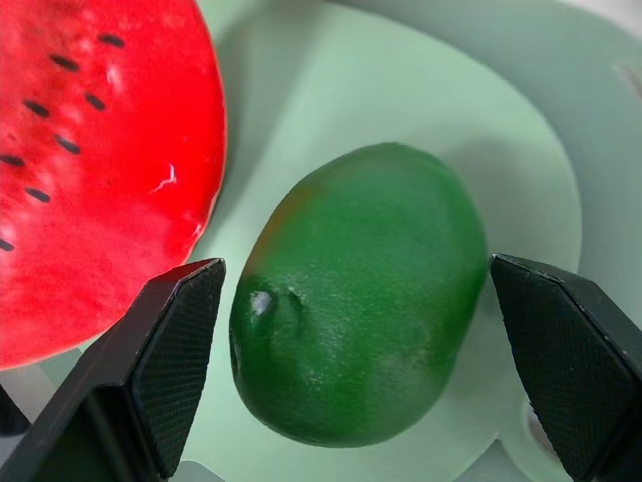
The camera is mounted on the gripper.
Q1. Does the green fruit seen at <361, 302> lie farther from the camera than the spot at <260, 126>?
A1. No.

